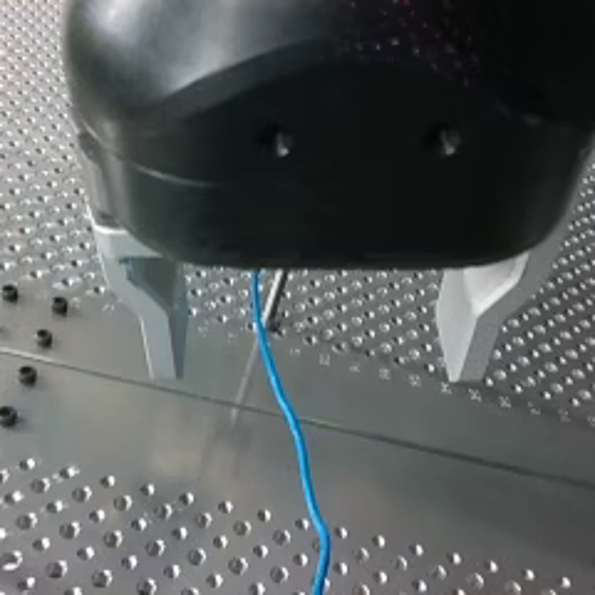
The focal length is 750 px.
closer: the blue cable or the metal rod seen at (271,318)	blue cable
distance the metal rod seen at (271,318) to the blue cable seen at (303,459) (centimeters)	11.2
